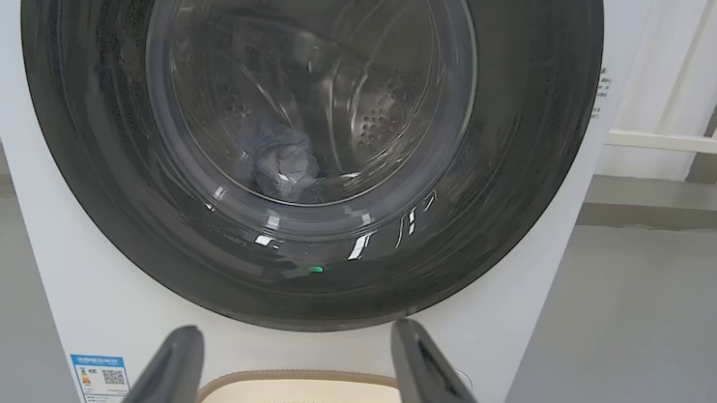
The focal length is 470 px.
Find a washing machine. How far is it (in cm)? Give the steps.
Pixel: (301, 89)
Endpoints: (9, 165), (593, 165)
Size in pixels = 593 - 9 = 584 px
Physical size ~ 55.4 cm
Distance from the camera = focal length * physical size / size in pixels = 470 * 55.4 / 584 = 44.6 cm
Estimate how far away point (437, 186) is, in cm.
43.8
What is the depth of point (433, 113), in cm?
42.4
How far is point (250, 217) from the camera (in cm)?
47.8
